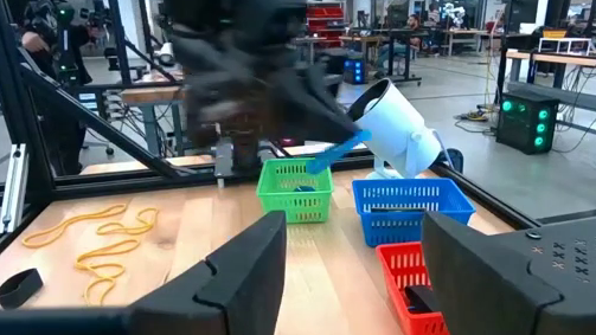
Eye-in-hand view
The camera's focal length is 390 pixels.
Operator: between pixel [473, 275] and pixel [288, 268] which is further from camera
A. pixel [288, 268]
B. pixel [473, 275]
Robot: A
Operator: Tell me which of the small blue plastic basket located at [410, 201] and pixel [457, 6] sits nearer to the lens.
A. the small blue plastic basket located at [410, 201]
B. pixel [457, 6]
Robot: A
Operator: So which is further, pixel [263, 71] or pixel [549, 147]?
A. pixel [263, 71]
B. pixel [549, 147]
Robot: B
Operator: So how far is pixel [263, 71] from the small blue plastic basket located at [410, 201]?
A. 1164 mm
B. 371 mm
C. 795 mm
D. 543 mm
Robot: B
